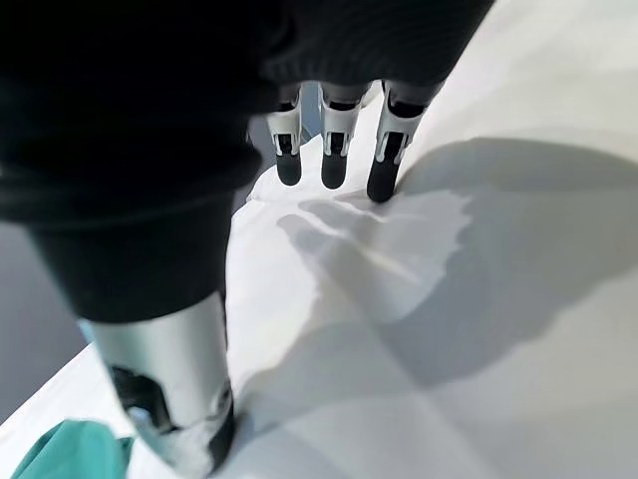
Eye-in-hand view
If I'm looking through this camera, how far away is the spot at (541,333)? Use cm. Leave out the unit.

8.2

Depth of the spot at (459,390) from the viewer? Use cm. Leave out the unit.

8.2

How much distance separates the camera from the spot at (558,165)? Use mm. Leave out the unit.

129

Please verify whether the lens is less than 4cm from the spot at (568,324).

No.

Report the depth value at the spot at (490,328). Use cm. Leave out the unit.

8.9

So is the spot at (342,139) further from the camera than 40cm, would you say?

No.

